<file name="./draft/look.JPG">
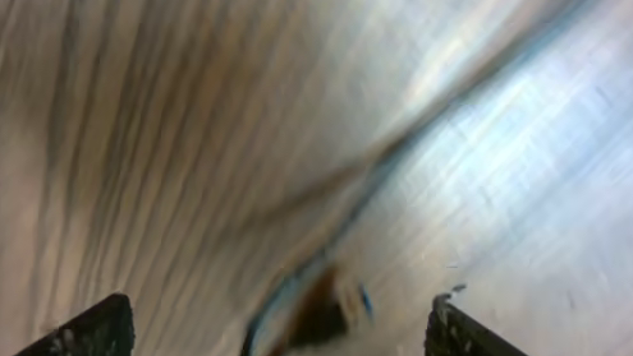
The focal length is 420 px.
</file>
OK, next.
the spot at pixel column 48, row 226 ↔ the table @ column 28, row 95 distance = 5 centimetres
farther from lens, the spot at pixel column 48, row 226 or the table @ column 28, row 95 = the spot at pixel column 48, row 226
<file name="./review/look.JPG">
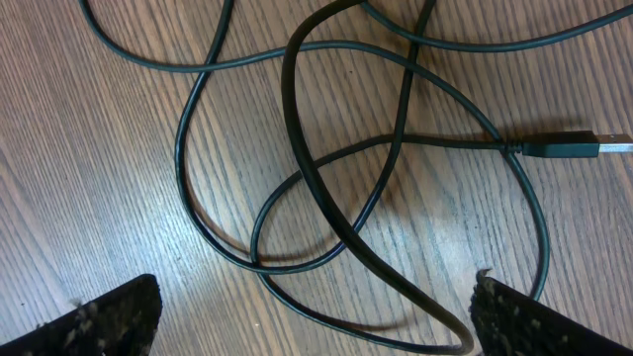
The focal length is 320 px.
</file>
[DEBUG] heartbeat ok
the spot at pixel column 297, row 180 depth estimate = 20 centimetres
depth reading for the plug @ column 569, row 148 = 16 centimetres
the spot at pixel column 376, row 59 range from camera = 18 centimetres
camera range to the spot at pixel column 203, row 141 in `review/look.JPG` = 20 centimetres
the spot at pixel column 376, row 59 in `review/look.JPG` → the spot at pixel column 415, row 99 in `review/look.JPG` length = 3 centimetres
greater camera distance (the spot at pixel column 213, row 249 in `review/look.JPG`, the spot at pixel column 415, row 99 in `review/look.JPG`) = the spot at pixel column 213, row 249 in `review/look.JPG`
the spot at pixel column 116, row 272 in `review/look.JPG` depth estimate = 23 centimetres
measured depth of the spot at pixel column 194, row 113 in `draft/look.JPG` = 14 centimetres
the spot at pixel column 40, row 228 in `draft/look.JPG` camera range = 15 centimetres
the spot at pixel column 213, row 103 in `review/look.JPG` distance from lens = 20 centimetres
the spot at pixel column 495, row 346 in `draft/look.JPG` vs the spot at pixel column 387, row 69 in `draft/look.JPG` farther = the spot at pixel column 387, row 69 in `draft/look.JPG`
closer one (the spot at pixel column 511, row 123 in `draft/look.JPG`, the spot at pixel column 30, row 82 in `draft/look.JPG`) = the spot at pixel column 30, row 82 in `draft/look.JPG`
